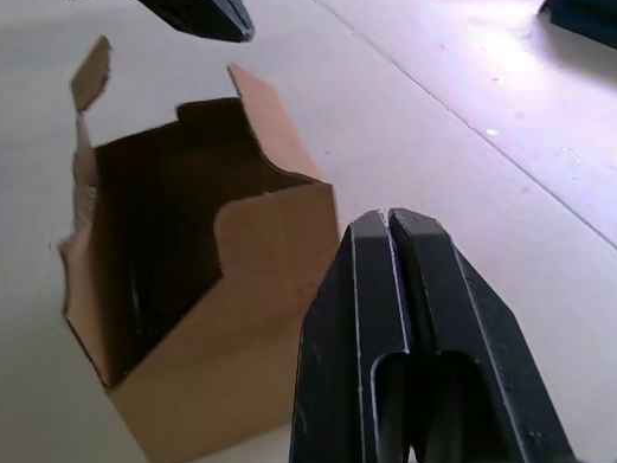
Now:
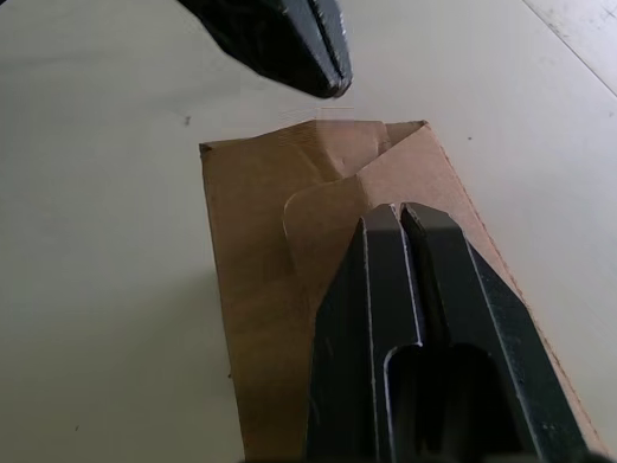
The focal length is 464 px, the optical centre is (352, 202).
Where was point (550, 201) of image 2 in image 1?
[387, 186]
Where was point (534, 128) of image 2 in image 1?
[378, 138]
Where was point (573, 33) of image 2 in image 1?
[414, 66]
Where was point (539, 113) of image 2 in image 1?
[383, 126]
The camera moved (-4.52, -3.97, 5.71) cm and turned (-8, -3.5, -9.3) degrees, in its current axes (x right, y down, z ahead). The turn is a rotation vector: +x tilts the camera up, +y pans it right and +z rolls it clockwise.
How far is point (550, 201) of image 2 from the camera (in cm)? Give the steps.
Same point in image 1: (387, 186)
Lens distortion: small
Without the rotation = (387, 186) rotated by (8, 3.5, 9.3) degrees = (424, 129)
Parallax in x = 424 - 550 = -126 px
Pixels from centre = 424 - 352 = 72 px
Depth = (focal length * move right - pixels from centre * move ahead) / parallax = (464 * (-4.52) - 72 * 5.71) / (-126) = (-2097.28 - 411.12) / (-126) = -2508.4 / (-126) = 19.9 cm
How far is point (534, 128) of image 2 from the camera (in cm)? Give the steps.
Same point in image 1: (378, 138)
Lens distortion: small
Without the rotation = (378, 138) rotated by (8, 3.5, 9.3) degrees = (423, 78)
Parallax in x = 423 - 534 = -111 px
Pixels from centre = 423 - 352 = 71 px
Depth = (focal length * move right - pixels from centre * move ahead) / parallax = (464 * (-4.52) - 71 * 5.71) / (-111) = (-2097.28 - 405.41) / (-111) = -2502.69 / (-111) = 22.5 cm
